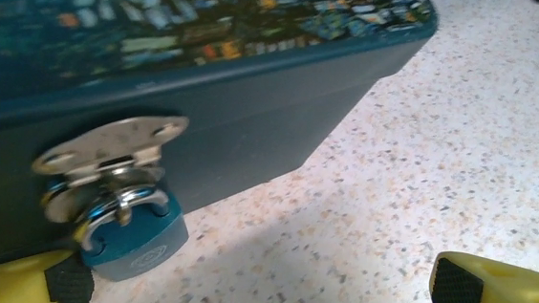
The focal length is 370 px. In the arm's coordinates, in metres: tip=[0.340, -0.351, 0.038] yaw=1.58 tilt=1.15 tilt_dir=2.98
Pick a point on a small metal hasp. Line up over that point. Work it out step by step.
Small metal hasp: pixel (110, 149)
Spot straight below the gripper: (229, 293)
Gap right in the picture: about -0.038 m
Gap up in the picture: about 0.005 m
Picture right, in the arm's axes = (cos(yaw), sin(yaw)) = (cos(1.58), sin(1.58)) = (-0.009, 1.000)
Picture up, in the arm's axes = (-sin(yaw), cos(yaw)) = (-1.000, -0.009)
Move = gap right * picture right + gap up * picture up = -0.038 * (-0.009, 1.000) + 0.005 * (-1.000, -0.009) = (-0.005, -0.038) m
Goal = tip + move = (0.340, -0.351) + (-0.005, -0.038) = (0.335, -0.389) m
Distance to move = sqrt((-0.005)^2 + (-0.038)^2) = 0.038 m
Lined up before the move (within 0.02 m)? 0.038 >= 0.02, so no
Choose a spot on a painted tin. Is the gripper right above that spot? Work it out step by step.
Painted tin: pixel (254, 126)
Spot straight below the gripper: (229, 293)
Gap right in the picture: about -0.010 m, ignoring height (the point only appears right of the landing spot because of the viewpoint)
Gap up in the picture: about 0.027 m
Picture right, in the arm's axes = (cos(yaw), sin(yaw)) = (cos(1.58), sin(1.58)) = (-0.009, 1.000)
Picture up, in the arm's axes = (-sin(yaw), cos(yaw)) = (-1.000, -0.009)
Move = gap right * picture right + gap up * picture up = -0.010 * (-0.009, 1.000) + 0.027 * (-1.000, -0.009) = (-0.027, -0.010) m
Goal = tip + move = (0.340, -0.351) + (-0.027, -0.010) = (0.313, -0.361) m
Distance to move = sqrt((-0.027)^2 + (-0.010)^2) = 0.029 m
Lined up (within 0.02 m)? 0.029 >= 0.02, so no
